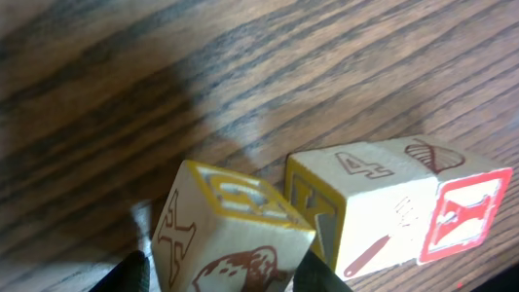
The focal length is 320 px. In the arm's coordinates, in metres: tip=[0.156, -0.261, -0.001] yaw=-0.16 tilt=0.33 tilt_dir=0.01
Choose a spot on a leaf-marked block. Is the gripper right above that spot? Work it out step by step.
Leaf-marked block: pixel (232, 239)
Where the gripper would land: (214, 268)
Error right in the image ≈ -0.002 m
Error up in the image ≈ 0.024 m
Image right, in the arm's axes = (cos(yaw), sin(yaw)) = (cos(-0.16), sin(-0.16)) = (0.987, -0.159)
Image up, in the arm's axes = (-sin(yaw), cos(yaw)) = (0.159, 0.987)
Move = error right * image right + error up * image up = -0.002 * (0.987, -0.159) + 0.024 * (0.159, 0.987) = (0.002, 0.024) m
Target = tip + move = (0.156, -0.261) + (0.002, 0.024) = (0.158, -0.237) m
Distance to move = sqrt(0.002^2 + 0.024^2) = 0.024 m
Lined up (within 0.02 m)? 0.024 >= 0.02, so no
